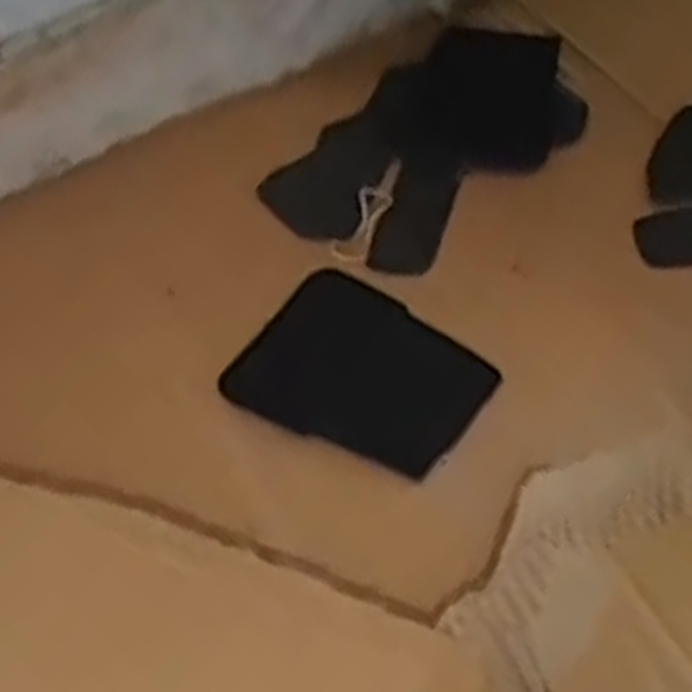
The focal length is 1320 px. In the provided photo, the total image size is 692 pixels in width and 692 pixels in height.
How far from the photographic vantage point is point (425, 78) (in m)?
0.822

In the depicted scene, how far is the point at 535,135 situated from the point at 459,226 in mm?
91

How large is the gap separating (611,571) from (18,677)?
27.4 cm

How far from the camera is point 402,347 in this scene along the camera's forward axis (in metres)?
0.706

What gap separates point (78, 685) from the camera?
24.00 inches

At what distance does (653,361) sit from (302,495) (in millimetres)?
194

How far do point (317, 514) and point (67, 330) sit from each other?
0.646 feet

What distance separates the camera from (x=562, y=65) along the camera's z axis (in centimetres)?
80.7

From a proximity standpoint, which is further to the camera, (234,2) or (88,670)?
(234,2)

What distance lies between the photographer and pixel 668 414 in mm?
667

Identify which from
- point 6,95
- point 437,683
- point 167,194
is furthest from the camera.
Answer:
point 167,194

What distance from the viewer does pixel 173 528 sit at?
62.6 cm

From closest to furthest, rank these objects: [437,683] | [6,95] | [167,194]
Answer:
[437,683], [6,95], [167,194]

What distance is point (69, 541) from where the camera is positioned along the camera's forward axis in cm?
62.5

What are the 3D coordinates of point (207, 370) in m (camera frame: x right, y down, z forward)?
(-0.073, 0.013, 0.705)

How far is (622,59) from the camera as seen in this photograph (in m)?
0.980

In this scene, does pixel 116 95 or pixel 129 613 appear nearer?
pixel 129 613

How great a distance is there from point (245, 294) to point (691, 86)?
1.332 feet

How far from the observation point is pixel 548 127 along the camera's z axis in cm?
77.8

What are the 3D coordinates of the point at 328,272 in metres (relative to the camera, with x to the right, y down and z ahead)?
(-0.009, -0.041, 0.732)

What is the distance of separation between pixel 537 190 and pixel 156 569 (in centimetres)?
29.9

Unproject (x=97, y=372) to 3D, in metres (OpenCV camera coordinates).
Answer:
(-0.135, 0.014, 0.725)
